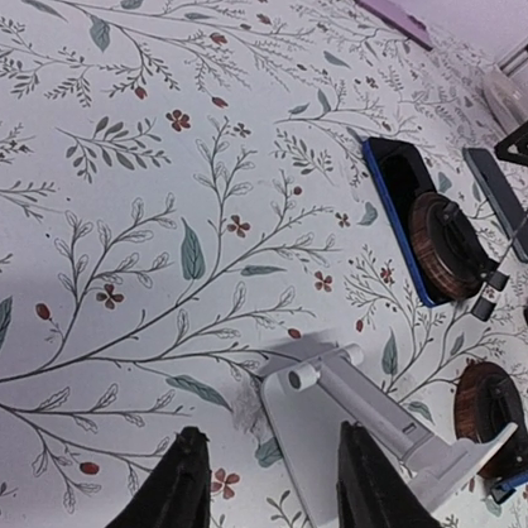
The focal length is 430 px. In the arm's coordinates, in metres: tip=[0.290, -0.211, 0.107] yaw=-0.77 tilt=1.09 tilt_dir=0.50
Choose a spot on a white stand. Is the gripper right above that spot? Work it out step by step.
White stand: pixel (308, 390)
Where the gripper would land: (158, 450)
Gap right in the picture ≈ 0.076 m
Gap up in the picture ≈ 0.036 m
Picture right, in the arm's axes = (cos(yaw), sin(yaw)) = (cos(-0.77), sin(-0.77)) = (0.718, -0.696)
Picture up, in the arm's axes = (-sin(yaw), cos(yaw)) = (0.696, 0.718)
Move = gap right * picture right + gap up * picture up = 0.076 * (0.718, -0.696) + 0.036 * (0.696, 0.718) = (0.080, -0.027) m
Goal = tip + move = (0.290, -0.211) + (0.080, -0.027) = (0.370, -0.238) m
Distance to move = sqrt(0.080^2 + (-0.027)^2) = 0.084 m
Lined up (within 0.02 m)? 0.084 >= 0.02, so no
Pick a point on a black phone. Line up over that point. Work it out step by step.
Black phone: pixel (527, 245)
Where the gripper would land: (158, 450)
Gap right in the picture ≈ 0.380 m
Gap up in the picture ≈ 0.206 m
Picture right, in the arm's axes = (cos(yaw), sin(yaw)) = (cos(-0.77), sin(-0.77)) = (0.718, -0.696)
Picture up, in the arm's axes = (-sin(yaw), cos(yaw)) = (0.696, 0.718)
Move = gap right * picture right + gap up * picture up = 0.380 * (0.718, -0.696) + 0.206 * (0.696, 0.718) = (0.416, -0.117) m
Goal = tip + move = (0.290, -0.211) + (0.416, -0.117) = (0.706, -0.328) m
Distance to move = sqrt(0.416^2 + (-0.117)^2) = 0.432 m
Lined up before the move (within 0.02 m)? 0.432 >= 0.02, so no
